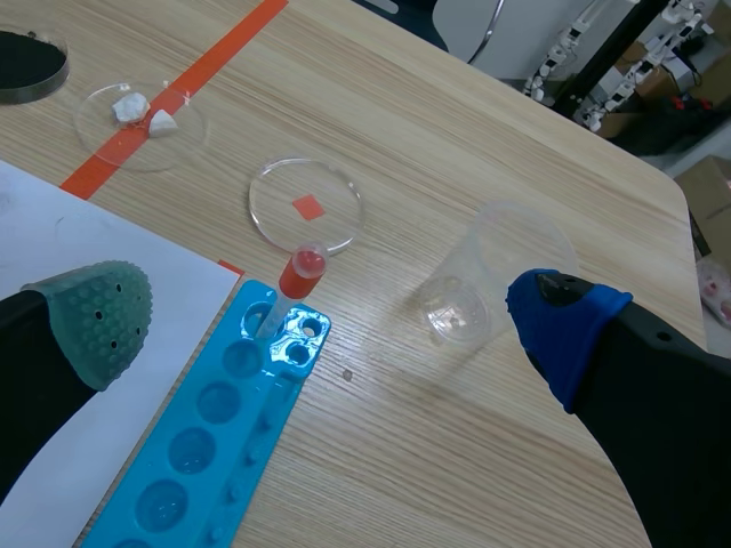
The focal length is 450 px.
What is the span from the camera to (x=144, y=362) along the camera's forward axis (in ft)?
0.828

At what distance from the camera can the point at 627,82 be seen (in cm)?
153.6

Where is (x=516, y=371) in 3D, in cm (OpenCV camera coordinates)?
(10.7, 7.4, 33.1)

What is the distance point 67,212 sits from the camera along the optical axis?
279 millimetres

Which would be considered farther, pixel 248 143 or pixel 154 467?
pixel 248 143

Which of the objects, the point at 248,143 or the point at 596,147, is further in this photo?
the point at 596,147

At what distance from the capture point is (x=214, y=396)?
192mm

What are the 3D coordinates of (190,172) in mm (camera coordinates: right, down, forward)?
(-132, -72, 322)

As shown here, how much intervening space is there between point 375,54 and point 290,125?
0.150 metres

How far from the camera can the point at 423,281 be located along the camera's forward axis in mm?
343

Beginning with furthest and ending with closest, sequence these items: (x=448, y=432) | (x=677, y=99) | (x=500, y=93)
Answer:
(x=677, y=99)
(x=500, y=93)
(x=448, y=432)

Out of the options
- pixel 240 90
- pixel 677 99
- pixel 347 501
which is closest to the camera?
pixel 347 501

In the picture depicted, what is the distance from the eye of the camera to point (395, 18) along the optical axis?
987mm

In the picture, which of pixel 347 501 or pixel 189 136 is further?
pixel 189 136

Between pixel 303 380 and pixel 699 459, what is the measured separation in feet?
0.556

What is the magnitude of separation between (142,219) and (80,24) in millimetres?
196

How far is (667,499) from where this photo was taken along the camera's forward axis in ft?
0.234

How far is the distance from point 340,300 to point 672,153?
82.81 inches

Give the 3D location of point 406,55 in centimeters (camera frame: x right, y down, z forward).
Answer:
(3.5, -23.1, 47.5)

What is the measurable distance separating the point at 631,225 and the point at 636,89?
1546 millimetres

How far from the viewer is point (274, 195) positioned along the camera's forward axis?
336mm

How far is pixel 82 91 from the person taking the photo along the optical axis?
326mm

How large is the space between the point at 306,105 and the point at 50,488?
12.74 inches
